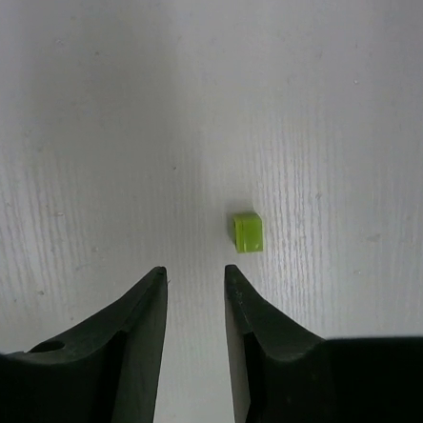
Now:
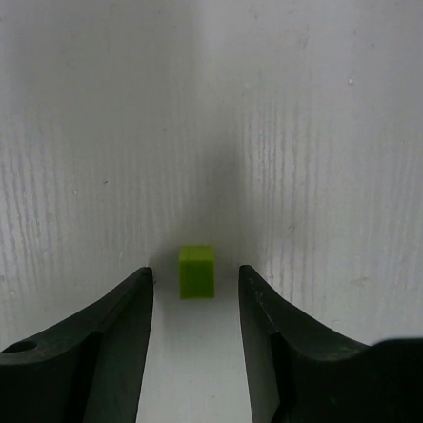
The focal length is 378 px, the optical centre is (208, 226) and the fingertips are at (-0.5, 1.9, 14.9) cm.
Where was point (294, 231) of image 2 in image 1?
[320, 199]
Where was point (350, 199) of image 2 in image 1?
[362, 171]
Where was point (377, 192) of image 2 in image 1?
[383, 165]
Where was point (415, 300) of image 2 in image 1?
[420, 251]
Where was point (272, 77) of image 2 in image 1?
[297, 83]
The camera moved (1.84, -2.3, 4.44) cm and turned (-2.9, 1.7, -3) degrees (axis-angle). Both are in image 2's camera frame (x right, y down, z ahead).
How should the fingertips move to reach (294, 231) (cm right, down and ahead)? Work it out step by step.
Same point in image 1: (320, 199)
Lens distortion: small
Corrected for the turn = (320, 199) rotated by (2.9, -1.7, 3) degrees = (310, 186)
Parallax in y = 186 - 231 = -45 px
Pixels from centre = 186 - 226 = -40 px
Depth = (focal length · move down - pixels from centre · move ahead) / parallax = (378 · (-2.3) - (-40) · 4.44) / (-45) = (-869.4 - (-177.6)) / (-45) = -691.8 / (-45) = 15.4 cm
Right of the camera = (x - centre x) · depth / focal length = (294 - 208) · 15.4 / 378 = 3.5 cm
Down from the camera = (y - centre y) · depth / focal length = (231 - 226) · 15.4 / 378 = 0.2 cm
Offset = (right, down, depth) - fingertips = (3.5, 0.2, 15.4) - (-0.5, 1.9, 14.9) = (4.0, -1.7, 0.5) cm
Would the fingertips close on that exact spot? no
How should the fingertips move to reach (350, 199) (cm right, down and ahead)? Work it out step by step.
Same point in image 1: (362, 171)
Lens distortion: small
Corrected for the turn = (362, 171) rotated by (2.9, -1.7, 3) degrees = (353, 160)
Parallax in y = 160 - 199 = -39 px
Pixels from centre = 160 - 226 = -66 px
Depth = (focal length · move down - pixels from centre · move ahead) / parallax = (378 · (-2.3) - (-66) · 4.44) / (-39) = (-869.4 - (-293.04)) / (-39) = -576.36 / (-39) = 14.8 cm
Right of the camera = (x - centre x) · depth / focal length = (350 - 208) · 14.8 / 378 = 5.6 cm
Down from the camera = (y - centre y) · depth / focal length = (199 - 226) · 14.8 / 378 = -1.1 cm
Offset = (right, down, depth) - fingertips = (5.6, -1.1, 14.8) - (-0.5, 1.9, 14.9) = (6.1, -3.0, -0.1) cm
Would the fingertips close on that exact spot? no
